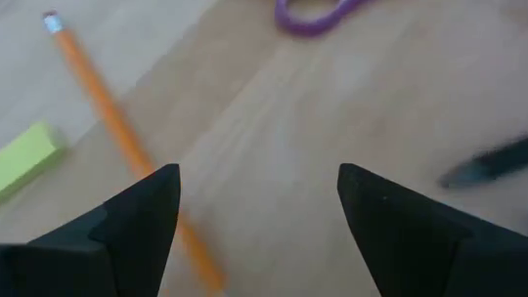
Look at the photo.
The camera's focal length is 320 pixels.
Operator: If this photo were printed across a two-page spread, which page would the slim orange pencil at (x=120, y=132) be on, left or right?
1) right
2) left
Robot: 2
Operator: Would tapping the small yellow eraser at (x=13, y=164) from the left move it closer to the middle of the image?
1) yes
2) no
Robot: 1
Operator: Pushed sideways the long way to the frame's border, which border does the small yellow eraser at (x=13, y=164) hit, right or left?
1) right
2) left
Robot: 1
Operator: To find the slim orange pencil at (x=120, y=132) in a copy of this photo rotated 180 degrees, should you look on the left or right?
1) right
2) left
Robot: 1
